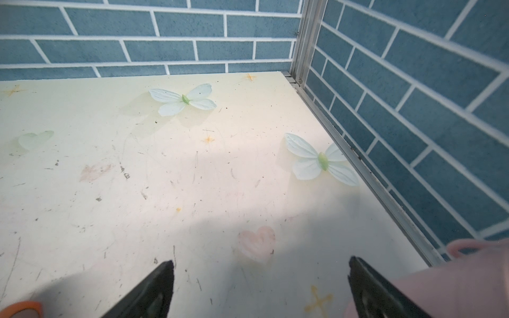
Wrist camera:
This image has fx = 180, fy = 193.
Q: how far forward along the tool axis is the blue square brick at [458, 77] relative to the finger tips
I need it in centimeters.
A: 16.0
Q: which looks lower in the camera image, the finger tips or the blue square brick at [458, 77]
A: the finger tips
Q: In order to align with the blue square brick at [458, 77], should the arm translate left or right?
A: right
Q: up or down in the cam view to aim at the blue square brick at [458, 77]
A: up
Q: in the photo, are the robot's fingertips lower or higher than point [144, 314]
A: higher
